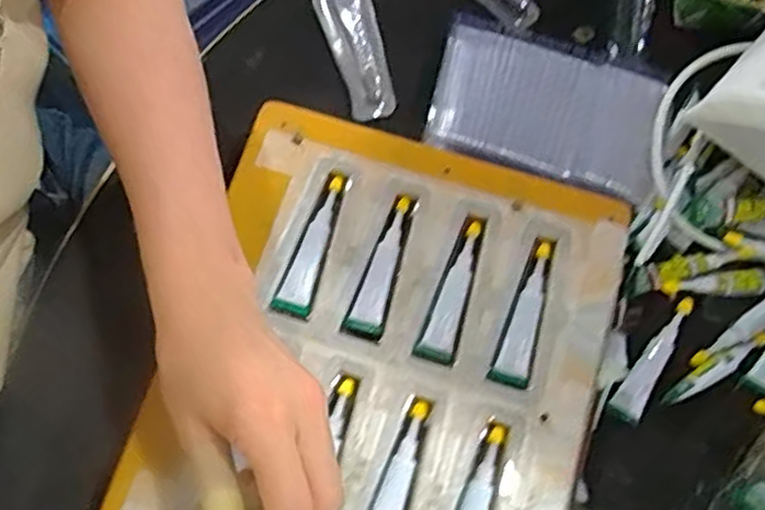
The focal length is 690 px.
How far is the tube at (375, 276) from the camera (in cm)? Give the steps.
Endpoints: (412, 196), (356, 337)
True size ~ 8.6 cm
Size in pixels = sqrt((412 - 356)**2 + (337 - 196)**2) = 152 px
Depth = focal length * true size / size in pixels = 690 * 8.6 / 152 = 39.0 cm
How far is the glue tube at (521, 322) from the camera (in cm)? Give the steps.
Endpoints: (553, 240), (505, 385)
True size ~ 8.5 cm
Size in pixels = sqrt((553 - 505)**2 + (385 - 240)**2) = 153 px
Depth = focal length * true size / size in pixels = 690 * 8.5 / 153 = 38.3 cm
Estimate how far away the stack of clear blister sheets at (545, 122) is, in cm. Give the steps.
Endpoints: (437, 76), (652, 142)
True size ~ 14.2 cm
Size in pixels = sqrt((652 - 437)**2 + (142 - 76)**2) = 225 px
Depth = focal length * true size / size in pixels = 690 * 14.2 / 225 = 43.5 cm
